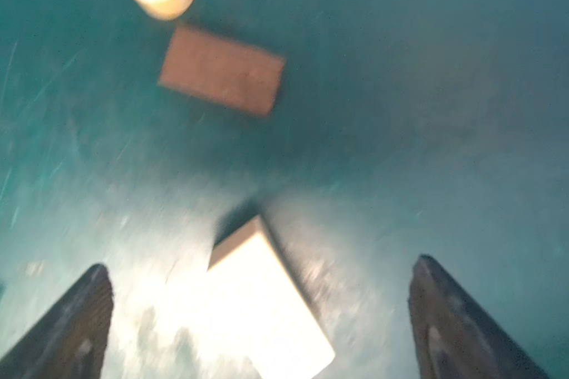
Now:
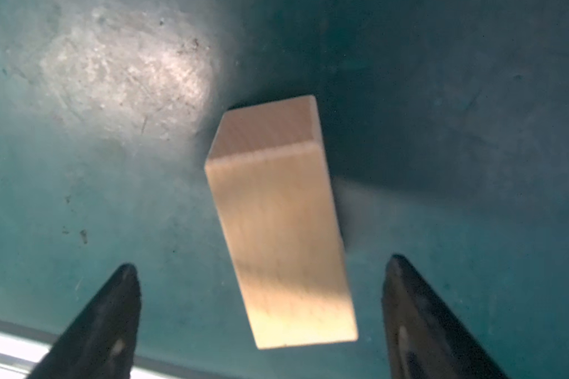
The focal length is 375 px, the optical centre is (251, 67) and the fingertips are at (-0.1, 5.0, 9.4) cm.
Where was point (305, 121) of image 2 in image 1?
[253, 225]
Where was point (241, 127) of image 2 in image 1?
[222, 249]
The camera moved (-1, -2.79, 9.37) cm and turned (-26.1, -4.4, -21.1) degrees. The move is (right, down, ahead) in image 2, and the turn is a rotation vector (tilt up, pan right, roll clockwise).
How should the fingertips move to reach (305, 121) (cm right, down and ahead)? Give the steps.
Match in image 1: (253, 225)
Lens distortion: small, but non-square pixels can throw off triangulation
Depth ≈ 10.1 cm
Right of the camera = (x − centre x) × depth ÷ focal length = (305 − 251) × 10.1 ÷ 375 = 1.5 cm
Down from the camera = (y − centre y) × depth ÷ focal length = (121 − 67) × 10.1 ÷ 375 = 1.5 cm
From the fingertips = (right, down, depth) − fingertips = (1.5, 1.5, 10.1) − (-0.1, 5.0, 9.4) = (1.6, -3.5, 0.7) cm
Between the fingers? no
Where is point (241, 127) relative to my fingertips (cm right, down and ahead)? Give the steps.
Match in image 1: (222, 249)
Lens distortion: small, but non-square pixels can throw off triangulation
Depth ≈ 10.6 cm
Right of the camera = (x − centre x) × depth ÷ focal length = (241 − 251) × 10.6 ÷ 375 = -0.3 cm
Down from the camera = (y − centre y) × depth ÷ focal length = (127 − 67) × 10.6 ÷ 375 = 1.7 cm
From the fingertips = (right, down, depth) − fingertips = (-0.3, 1.7, 10.6) − (-0.1, 5.0, 9.4) = (-0.2, -3.3, 1.2) cm
Between the fingers? no
